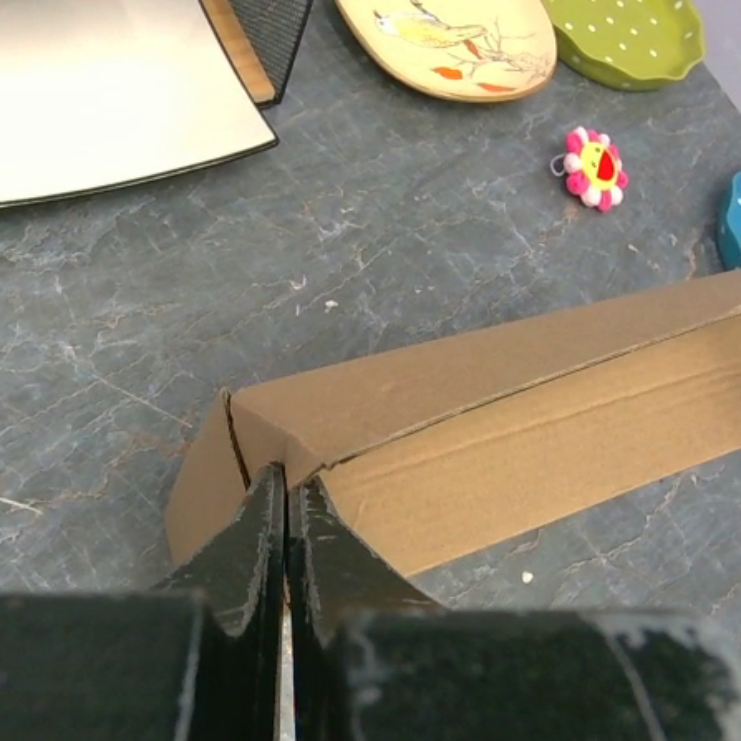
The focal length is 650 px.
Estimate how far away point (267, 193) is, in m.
0.43
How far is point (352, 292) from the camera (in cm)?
42.1
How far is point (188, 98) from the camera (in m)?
0.40
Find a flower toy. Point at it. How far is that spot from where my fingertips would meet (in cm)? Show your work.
Where the fingertips would meet: at (289, 481), depth ~ 14.9 cm
Flower toy: at (590, 164), depth ~ 49.8 cm
Ahead = object depth - fingertip depth = 49.8 - 14.9 = 34.9 cm
Right of the fingertips ~ 22.9 cm
Down from the fingertips ~ -20.0 cm
Straight-line distance = sqrt(ahead**2 + right**2 + down**2) = sqrt(34.9**2 + 22.9**2 + (-20.0)**2) = 46.3 cm
